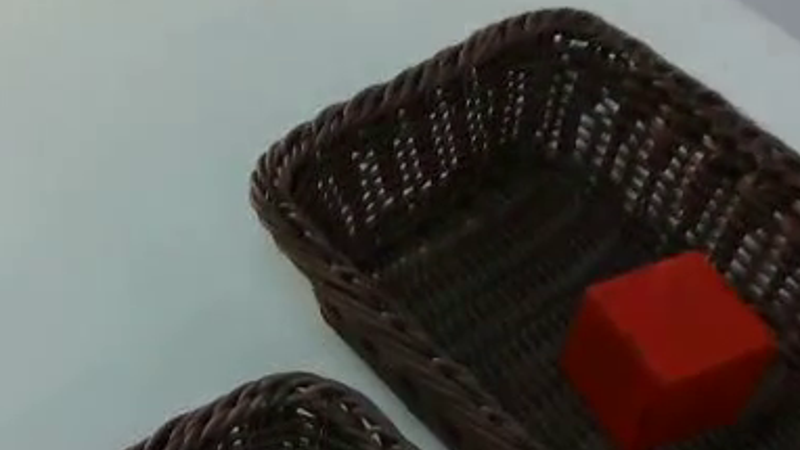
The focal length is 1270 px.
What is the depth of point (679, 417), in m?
0.473
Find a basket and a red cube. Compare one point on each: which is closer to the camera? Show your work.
Basket: pixel (451, 206), depth ~ 56.6 cm
Red cube: pixel (664, 356), depth ~ 45.2 cm
Depths: 45.2 < 56.6
Closer: red cube
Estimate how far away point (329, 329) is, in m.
0.549
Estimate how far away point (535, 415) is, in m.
0.501
